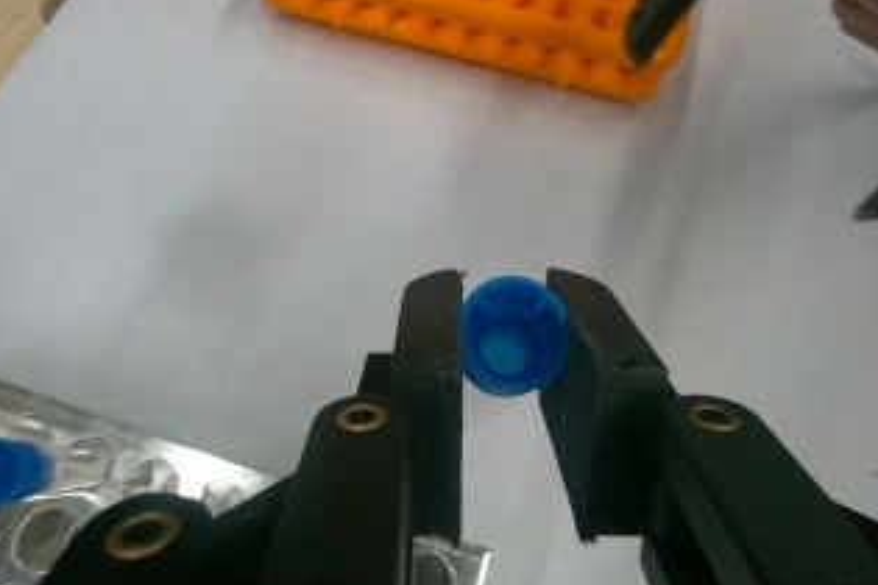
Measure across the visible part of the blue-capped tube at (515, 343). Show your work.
True span ≈ 1.8 cm
Opposite edges: (515, 277), (515, 394)
Apparent span = 394 - 277 = 117 px
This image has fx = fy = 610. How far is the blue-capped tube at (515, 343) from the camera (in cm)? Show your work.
Depth = focal length * true span / apparent span = 610 * 1.8 / 117 = 9.4 cm
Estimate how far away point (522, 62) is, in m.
0.341
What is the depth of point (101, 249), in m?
0.306
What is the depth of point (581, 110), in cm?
35.1
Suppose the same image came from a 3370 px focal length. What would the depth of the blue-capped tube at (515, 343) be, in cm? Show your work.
Depth = focal length * true span / apparent span = 3370 * 1.8 / 117 = 51.8 cm
